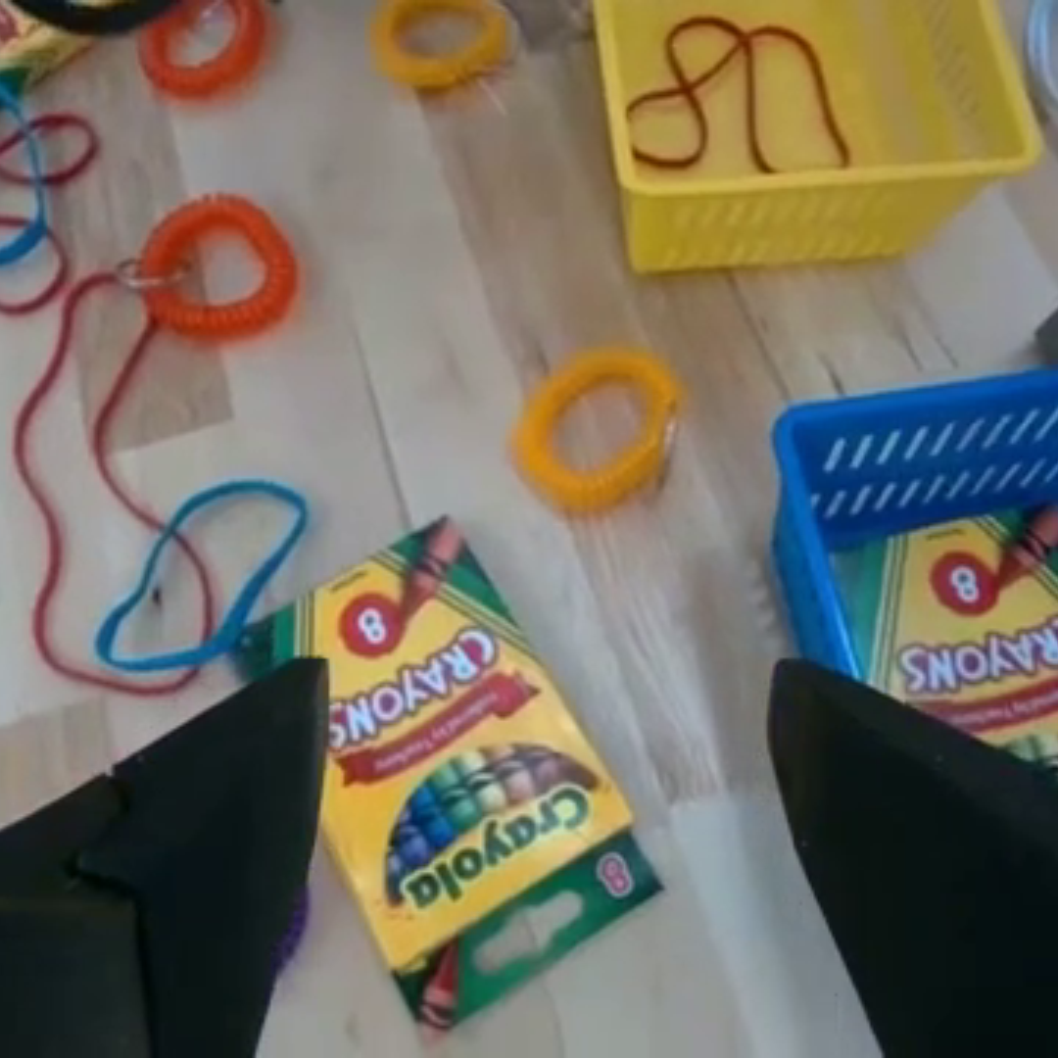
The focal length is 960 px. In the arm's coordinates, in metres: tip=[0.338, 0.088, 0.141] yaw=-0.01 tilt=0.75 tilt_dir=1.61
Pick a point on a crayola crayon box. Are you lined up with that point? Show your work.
Crayola crayon box: at (474, 809)
Going straight down, the gripper lands at: (526, 821)
Offset right in the picture ≈ -0.013 m
Offset up in the picture ≈ 0.003 m
Picture right, in the arm's axes = (cos(yaw), sin(yaw)) = (cos(-0.01), sin(-0.01)) = (1.000, -0.010)
Picture up, in the arm's axes = (-sin(yaw), cos(yaw)) = (0.010, 1.000)
Move = offset right × picture right + offset up × picture up = -0.013 × (1.000, -0.010) + 0.003 × (0.010, 1.000) = (-0.013, 0.003) m
Goal = tip + move = (0.338, 0.088) + (-0.013, 0.003) = (0.325, 0.091) m
Length of the move = √((-0.013)² + 0.003²) = 0.013 m
Lined up (within 0.02 m)? 0.013 < 0.02, so yes
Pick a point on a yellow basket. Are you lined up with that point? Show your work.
Yellow basket: at (938, 127)
Going straight down, the gripper lands at: (526, 821)
Offset right in the picture ≈ 0.135 m
Offset up in the picture ≈ 0.207 m
Picture right, in the arm's axes = (cos(yaw), sin(yaw)) = (cos(-0.01), sin(-0.01)) = (1.000, -0.010)
Picture up, in the arm's axes = (-sin(yaw), cos(yaw)) = (0.010, 1.000)
Move = offset right × picture right + offset up × picture up = 0.135 × (1.000, -0.010) + 0.207 × (0.010, 1.000) = (0.137, 0.206) m
Goal = tip + move = (0.338, 0.088) + (0.137, 0.206) = (0.475, 0.294) m
Length of the move = √(0.137² + 0.206²) = 0.247 m
Lined up (within 0.02 m)? 0.247 ≥ 0.02, so no
